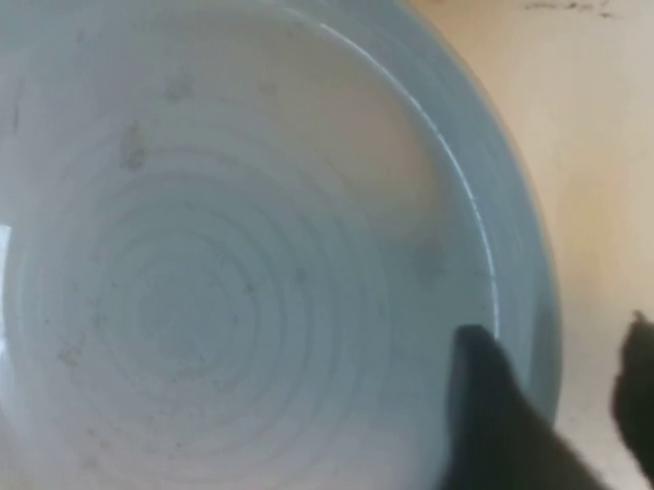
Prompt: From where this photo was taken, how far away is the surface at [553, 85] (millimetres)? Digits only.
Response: 151

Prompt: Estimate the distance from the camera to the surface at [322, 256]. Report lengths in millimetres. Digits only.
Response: 165

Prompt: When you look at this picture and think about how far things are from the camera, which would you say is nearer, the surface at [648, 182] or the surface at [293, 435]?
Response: surface at [648, 182]

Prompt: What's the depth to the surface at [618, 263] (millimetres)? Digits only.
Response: 148

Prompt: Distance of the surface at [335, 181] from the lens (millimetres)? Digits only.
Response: 163

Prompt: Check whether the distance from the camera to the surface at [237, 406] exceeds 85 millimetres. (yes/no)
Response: Yes.

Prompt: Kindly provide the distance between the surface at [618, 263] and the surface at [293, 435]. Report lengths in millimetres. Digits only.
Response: 94

